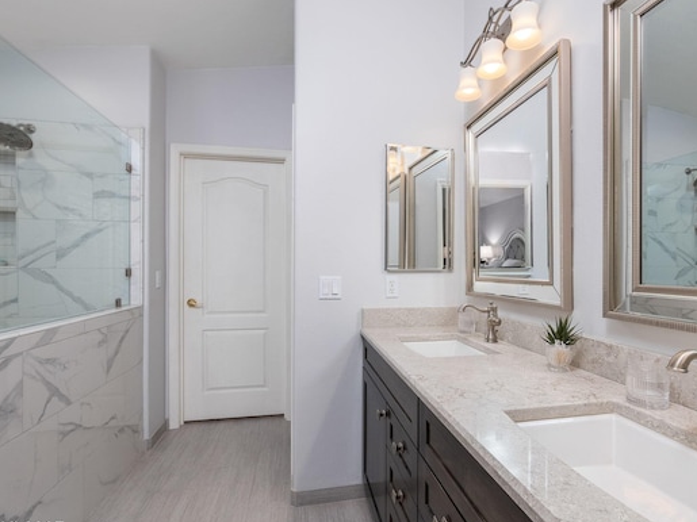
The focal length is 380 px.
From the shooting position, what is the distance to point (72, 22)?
2.49 m

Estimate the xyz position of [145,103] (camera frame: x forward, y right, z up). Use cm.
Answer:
(265, -134, 105)

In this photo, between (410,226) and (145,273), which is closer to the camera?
(410,226)

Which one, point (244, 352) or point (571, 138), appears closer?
point (571, 138)

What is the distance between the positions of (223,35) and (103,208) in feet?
4.52

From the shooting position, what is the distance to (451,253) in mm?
2021

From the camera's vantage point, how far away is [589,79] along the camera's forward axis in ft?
3.70

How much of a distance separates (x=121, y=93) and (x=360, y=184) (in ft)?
6.07

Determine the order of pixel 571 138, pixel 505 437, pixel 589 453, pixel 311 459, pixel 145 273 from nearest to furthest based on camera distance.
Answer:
pixel 505 437
pixel 589 453
pixel 571 138
pixel 311 459
pixel 145 273

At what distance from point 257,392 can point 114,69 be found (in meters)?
2.50

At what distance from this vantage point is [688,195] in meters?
0.80

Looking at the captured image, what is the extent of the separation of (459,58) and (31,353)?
240 centimetres

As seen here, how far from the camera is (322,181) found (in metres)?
1.94

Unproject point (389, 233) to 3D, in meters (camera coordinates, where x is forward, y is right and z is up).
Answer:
(1.96, 0.22, 0.14)

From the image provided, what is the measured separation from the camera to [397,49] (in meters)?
2.00

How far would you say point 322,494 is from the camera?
1.92m

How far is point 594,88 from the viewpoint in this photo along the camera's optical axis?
111cm

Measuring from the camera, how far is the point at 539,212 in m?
1.38

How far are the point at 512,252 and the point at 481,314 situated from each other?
42 cm

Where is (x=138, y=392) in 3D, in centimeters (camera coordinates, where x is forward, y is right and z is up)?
(253, -133, -85)

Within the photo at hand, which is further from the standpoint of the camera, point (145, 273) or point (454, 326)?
point (145, 273)

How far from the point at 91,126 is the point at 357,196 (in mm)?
1627

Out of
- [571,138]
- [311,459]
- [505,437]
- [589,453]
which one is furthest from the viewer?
[311,459]
